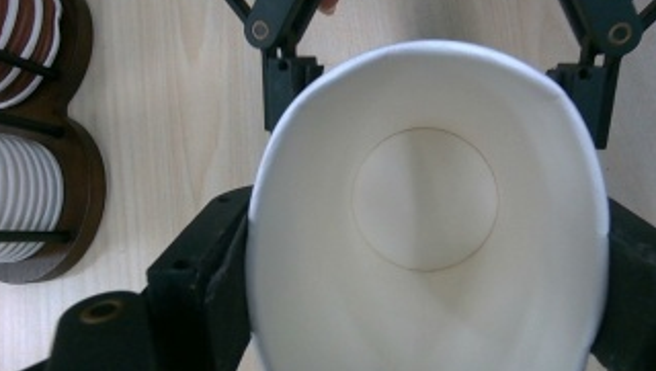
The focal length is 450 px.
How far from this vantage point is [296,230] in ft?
0.31

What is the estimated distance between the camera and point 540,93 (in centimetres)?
7.2

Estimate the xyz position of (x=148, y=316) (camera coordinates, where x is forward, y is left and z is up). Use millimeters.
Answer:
(68, 26, -19)

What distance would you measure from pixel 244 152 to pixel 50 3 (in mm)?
161

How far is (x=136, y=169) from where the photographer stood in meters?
0.28

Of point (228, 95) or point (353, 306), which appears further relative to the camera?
point (228, 95)

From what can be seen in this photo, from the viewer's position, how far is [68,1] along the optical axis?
297 mm

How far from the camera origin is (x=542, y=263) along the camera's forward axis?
8.8 centimetres

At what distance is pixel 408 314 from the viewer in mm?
113

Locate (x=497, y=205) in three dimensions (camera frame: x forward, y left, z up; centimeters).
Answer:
(12.0, -4.7, -0.6)

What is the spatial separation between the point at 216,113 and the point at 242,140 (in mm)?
24

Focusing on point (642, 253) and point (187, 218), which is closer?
point (642, 253)

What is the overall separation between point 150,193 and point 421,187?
18.9 centimetres

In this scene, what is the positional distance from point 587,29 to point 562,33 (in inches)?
4.14

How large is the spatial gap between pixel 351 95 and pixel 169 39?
0.754 ft

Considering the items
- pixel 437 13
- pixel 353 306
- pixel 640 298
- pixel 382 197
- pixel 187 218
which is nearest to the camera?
pixel 640 298

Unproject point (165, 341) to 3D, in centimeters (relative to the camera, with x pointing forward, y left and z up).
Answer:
(7.1, 2.5, -2.4)

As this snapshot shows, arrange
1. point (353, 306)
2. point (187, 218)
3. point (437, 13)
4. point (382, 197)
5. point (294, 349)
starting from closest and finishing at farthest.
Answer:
point (294, 349), point (353, 306), point (382, 197), point (437, 13), point (187, 218)

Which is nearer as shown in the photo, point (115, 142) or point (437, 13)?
point (437, 13)

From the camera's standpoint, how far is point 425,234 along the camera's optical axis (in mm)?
136

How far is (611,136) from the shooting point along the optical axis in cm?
18.1

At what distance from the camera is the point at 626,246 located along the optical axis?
6.7 cm

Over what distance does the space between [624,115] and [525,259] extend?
5.10 inches
